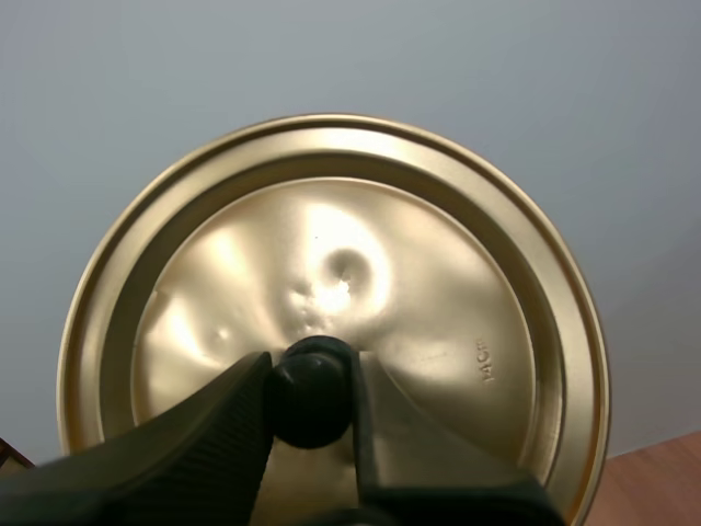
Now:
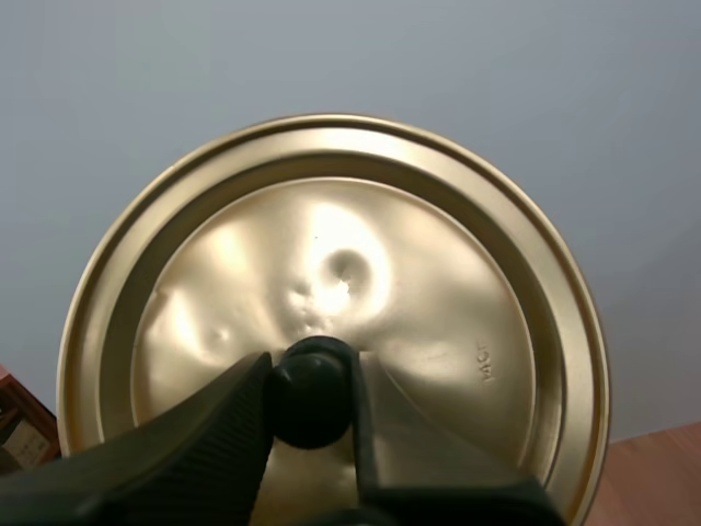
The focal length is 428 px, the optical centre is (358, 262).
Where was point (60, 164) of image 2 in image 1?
[26, 197]
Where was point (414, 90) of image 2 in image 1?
[400, 101]
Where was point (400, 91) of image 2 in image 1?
[385, 102]
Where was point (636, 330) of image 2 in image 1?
[643, 336]
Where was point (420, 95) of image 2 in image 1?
[406, 106]
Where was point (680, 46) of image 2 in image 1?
[671, 43]
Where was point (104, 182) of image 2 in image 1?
[75, 214]
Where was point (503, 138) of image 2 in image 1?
[495, 146]
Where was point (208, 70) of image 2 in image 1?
[181, 90]
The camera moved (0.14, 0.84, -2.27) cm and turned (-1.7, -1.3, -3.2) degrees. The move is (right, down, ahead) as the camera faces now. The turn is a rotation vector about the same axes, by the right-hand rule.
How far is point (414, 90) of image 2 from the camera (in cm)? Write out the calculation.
Match in image 1: (400, 101)
Lens distortion: small
With the camera's turn undone = (400, 101) rotated by (1.7, 1.3, 3.2) degrees = (420, 89)
Disparity in x = 420 − 414 = 6 px, too small to triangulate
Depth ≈ 36.6 cm
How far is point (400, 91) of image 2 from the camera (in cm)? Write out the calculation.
Match in image 1: (385, 102)
Lens distortion: small
With the camera's turn undone = (385, 102) rotated by (1.7, 1.3, 3.2) degrees = (405, 89)
Disparity in x = 405 − 400 = 5 px, too small to triangulate
Depth ≈ 36.6 cm
